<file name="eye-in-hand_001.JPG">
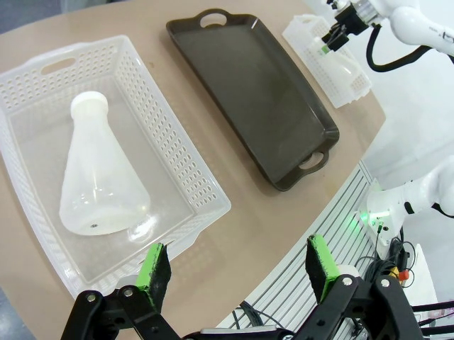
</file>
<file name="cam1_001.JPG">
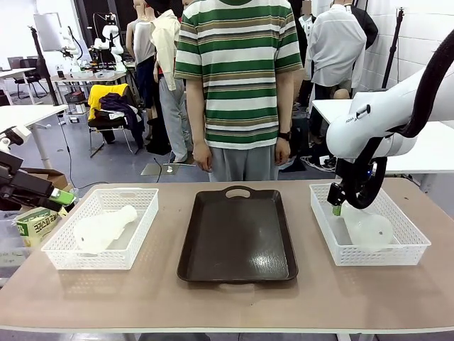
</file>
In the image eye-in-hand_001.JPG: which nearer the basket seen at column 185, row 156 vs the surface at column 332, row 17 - The basket seen at column 185, row 156.
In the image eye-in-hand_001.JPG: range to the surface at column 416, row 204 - 681 millimetres.
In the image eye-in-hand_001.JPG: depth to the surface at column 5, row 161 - 193 millimetres.
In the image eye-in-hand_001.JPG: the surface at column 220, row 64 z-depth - 485 millimetres.
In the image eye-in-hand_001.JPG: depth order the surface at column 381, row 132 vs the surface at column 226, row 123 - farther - The surface at column 381, row 132.
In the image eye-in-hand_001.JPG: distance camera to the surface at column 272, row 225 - 434 millimetres.
